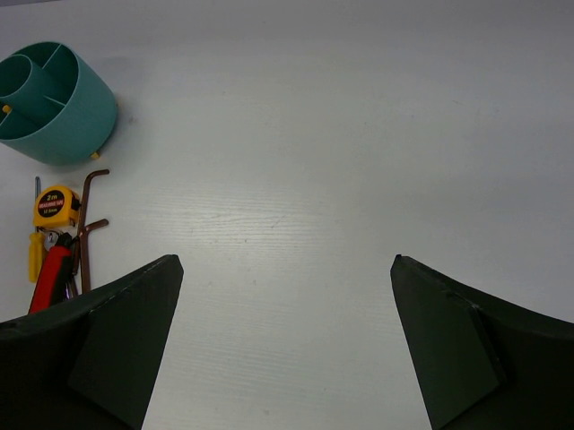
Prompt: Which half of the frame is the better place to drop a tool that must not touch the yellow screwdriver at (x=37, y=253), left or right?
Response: right

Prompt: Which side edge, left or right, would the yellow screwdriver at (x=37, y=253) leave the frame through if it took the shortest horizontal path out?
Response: left

